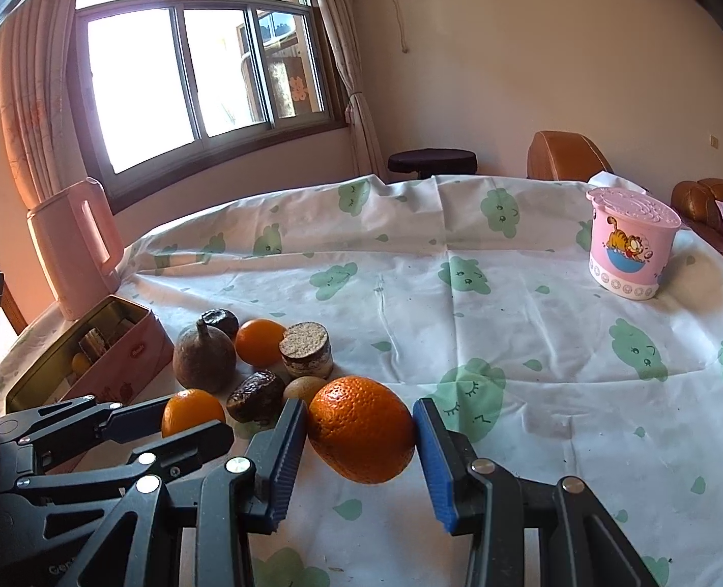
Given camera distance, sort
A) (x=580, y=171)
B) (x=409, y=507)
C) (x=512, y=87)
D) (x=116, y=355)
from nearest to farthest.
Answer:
(x=409, y=507) < (x=116, y=355) < (x=580, y=171) < (x=512, y=87)

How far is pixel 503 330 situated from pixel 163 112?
1.621m

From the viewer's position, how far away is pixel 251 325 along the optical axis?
0.696ft

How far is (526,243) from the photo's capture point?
0.994 feet

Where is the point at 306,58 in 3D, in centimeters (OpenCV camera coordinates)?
(-38.2, -171.7, 176.2)

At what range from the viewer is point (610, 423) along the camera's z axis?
126 mm

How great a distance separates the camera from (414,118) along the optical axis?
213.8 cm

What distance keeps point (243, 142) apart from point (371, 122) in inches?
42.45

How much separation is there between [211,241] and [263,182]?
1.326m

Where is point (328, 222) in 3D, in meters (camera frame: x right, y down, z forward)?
(-0.040, -0.086, 0.370)

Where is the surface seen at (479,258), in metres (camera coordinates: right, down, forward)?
(0.118, -0.037, 0.298)

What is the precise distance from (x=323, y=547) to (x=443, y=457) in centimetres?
8.3

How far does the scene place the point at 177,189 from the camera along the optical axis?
1162 millimetres

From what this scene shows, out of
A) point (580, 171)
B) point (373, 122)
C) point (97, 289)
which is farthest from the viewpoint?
point (373, 122)

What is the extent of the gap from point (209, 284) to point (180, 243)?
0.474 ft

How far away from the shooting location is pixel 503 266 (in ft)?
0.924

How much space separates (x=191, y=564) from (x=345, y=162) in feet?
7.706

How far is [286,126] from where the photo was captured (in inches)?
67.99

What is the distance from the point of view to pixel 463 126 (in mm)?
2001

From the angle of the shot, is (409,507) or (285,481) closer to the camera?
(285,481)

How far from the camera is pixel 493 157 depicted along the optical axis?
2019 mm

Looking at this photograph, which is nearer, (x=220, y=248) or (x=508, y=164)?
(x=220, y=248)

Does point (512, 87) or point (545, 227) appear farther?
point (512, 87)
